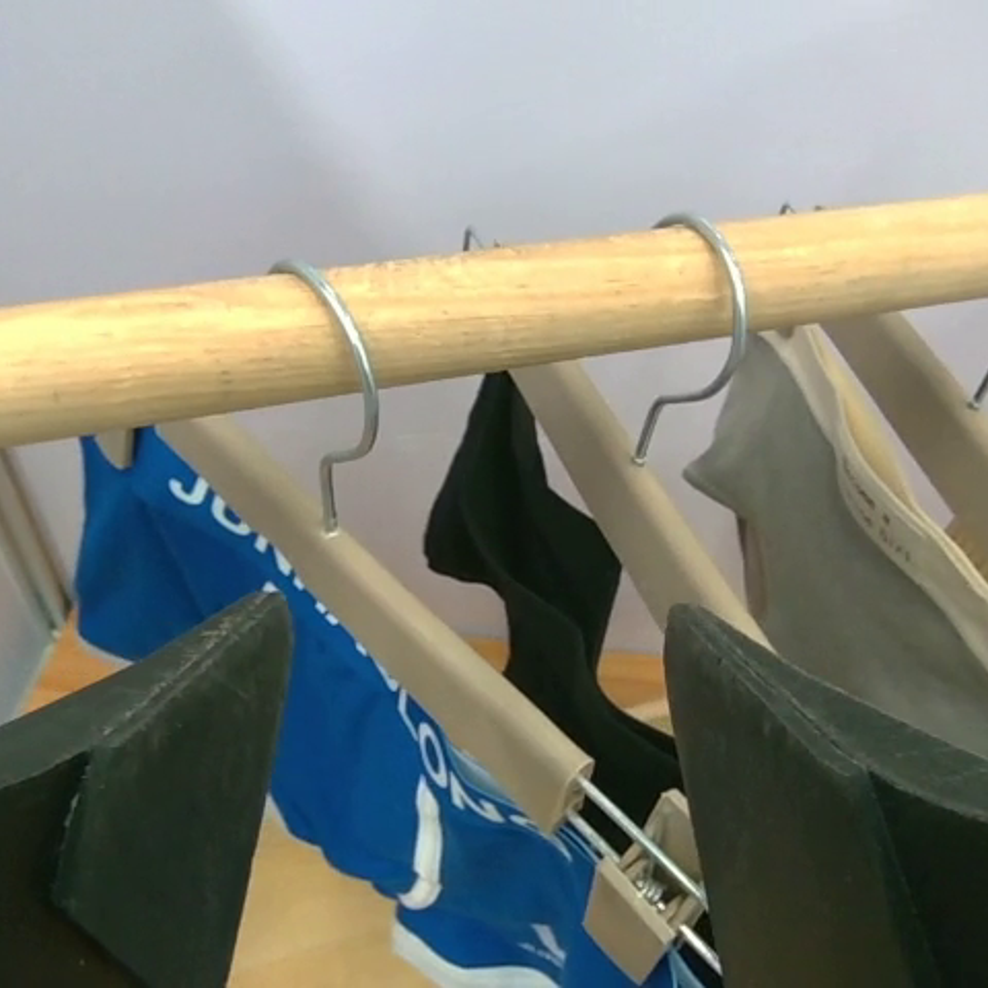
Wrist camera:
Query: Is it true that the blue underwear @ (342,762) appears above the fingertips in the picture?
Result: No
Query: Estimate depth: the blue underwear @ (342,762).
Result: About 0.323 m
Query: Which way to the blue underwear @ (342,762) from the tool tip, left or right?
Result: Left
